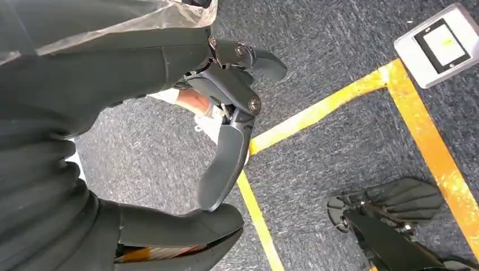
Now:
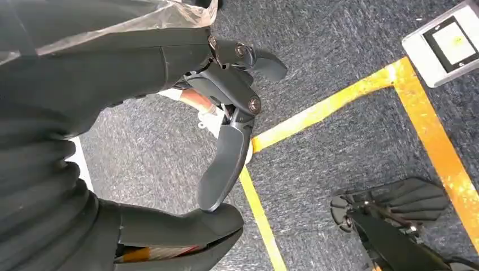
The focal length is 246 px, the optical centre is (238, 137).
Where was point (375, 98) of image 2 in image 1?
[369, 99]
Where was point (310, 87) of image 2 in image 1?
[305, 89]
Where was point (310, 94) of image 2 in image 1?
[306, 96]
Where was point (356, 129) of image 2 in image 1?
[351, 130]
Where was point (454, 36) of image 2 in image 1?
[444, 38]
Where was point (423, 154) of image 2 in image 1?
[417, 154]
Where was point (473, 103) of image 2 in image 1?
[464, 103]
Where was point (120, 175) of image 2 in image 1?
[116, 180]
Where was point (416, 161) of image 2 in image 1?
[410, 161]
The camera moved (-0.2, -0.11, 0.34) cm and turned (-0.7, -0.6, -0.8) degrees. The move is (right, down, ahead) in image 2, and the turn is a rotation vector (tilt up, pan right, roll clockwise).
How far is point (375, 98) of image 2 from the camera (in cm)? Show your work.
In image 1: (369, 99)
Lens distortion: small
With the camera's turn undone = (369, 99) rotated by (0.7, 0.6, 0.8) degrees = (373, 98)
Parallax in x = 373 - 375 = -2 px, too small to triangulate
Estimated depth ≈ 52.8 cm
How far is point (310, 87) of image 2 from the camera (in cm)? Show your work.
In image 1: (305, 89)
Lens distortion: small
With the camera's turn undone = (305, 89) rotated by (0.7, 0.6, 0.8) degrees = (309, 87)
Parallax in x = 309 - 310 = -1 px, too small to triangulate
Estimated depth ≈ 61.3 cm
